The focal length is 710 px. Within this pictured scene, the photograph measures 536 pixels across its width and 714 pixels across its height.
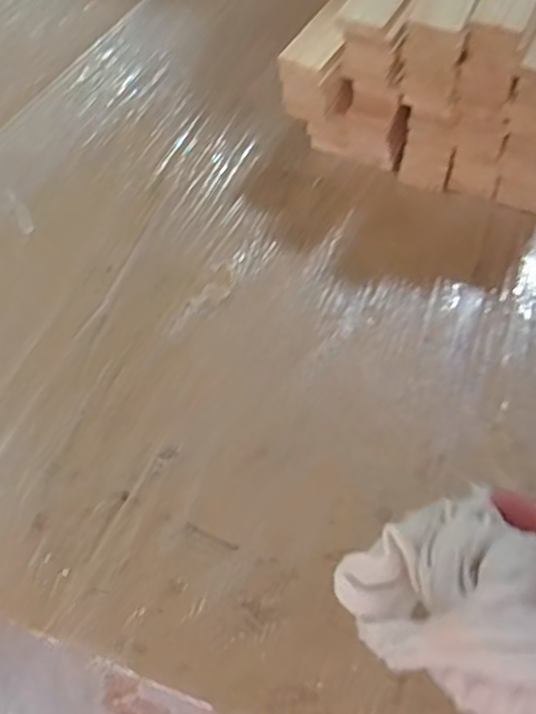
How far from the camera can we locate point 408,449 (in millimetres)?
519

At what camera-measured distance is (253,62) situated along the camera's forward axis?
2.979 feet

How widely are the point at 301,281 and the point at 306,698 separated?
280 mm

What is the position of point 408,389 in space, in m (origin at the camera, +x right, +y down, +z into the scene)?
(0.104, 0.022, 0.532)

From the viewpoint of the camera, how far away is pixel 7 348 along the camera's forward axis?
59.6 cm

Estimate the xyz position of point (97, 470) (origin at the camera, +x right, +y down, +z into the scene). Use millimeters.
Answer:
(-117, 74, 523)

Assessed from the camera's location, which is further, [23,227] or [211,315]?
[23,227]

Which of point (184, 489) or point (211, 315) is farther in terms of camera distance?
point (211, 315)

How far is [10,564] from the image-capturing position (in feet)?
1.638

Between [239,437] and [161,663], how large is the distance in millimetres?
144

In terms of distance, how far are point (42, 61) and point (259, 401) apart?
49.1cm

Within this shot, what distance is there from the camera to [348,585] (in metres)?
0.283

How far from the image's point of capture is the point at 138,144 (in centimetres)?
66.9

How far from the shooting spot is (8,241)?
0.635 m

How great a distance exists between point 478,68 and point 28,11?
1.866ft

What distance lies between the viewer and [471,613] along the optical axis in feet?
0.790

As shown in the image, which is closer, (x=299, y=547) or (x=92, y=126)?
(x=299, y=547)

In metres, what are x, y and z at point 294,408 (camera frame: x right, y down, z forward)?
(0.020, 0.035, 0.538)

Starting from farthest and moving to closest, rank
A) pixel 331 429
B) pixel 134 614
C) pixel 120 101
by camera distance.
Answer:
pixel 120 101, pixel 331 429, pixel 134 614

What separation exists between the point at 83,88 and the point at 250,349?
1.218 ft

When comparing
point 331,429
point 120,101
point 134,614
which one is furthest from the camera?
point 120,101

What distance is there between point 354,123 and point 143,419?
30.9cm

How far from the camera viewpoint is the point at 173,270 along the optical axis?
1.940 ft
